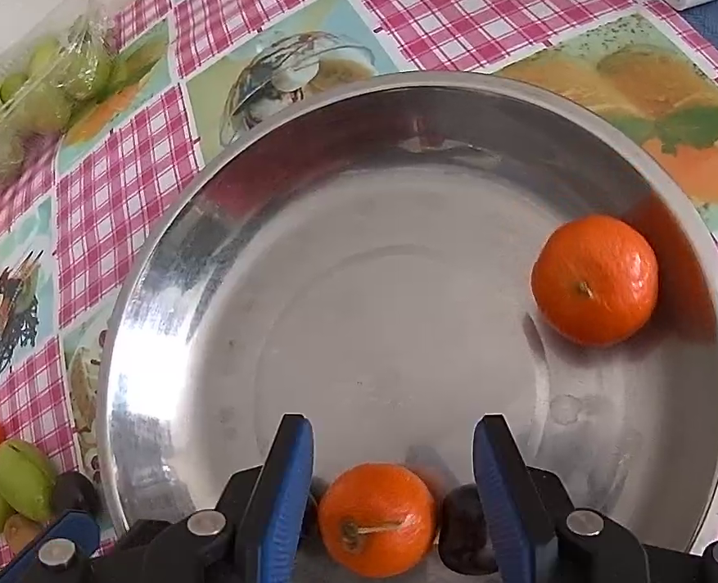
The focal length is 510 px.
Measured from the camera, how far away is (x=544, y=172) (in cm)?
17.4

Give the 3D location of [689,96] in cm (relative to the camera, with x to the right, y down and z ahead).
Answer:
(14.2, -8.6, 17.1)

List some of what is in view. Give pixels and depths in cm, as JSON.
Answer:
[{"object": "bowl", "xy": [160, 328], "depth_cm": 20.9}, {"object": "tangerine", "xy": [377, 521], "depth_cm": 13.4}]

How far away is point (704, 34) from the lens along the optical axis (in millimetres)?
177

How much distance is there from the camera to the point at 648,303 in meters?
0.13

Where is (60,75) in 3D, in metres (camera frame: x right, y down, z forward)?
(-0.222, -0.158, 0.298)

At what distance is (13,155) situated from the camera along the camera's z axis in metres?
0.34

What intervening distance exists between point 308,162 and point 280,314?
6.6 cm

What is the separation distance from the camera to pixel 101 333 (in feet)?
0.81

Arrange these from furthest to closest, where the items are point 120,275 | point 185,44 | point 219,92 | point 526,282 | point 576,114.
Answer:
point 185,44, point 219,92, point 120,275, point 526,282, point 576,114

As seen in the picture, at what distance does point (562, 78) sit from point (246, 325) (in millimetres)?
178

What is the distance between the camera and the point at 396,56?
0.24 metres

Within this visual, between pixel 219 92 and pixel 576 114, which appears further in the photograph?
pixel 219 92

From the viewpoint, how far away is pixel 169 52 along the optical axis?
317 millimetres

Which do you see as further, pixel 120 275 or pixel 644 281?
pixel 120 275

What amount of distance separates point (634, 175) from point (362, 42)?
0.17 m

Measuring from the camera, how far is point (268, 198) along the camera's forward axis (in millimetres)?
217

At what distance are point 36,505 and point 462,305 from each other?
0.23 meters
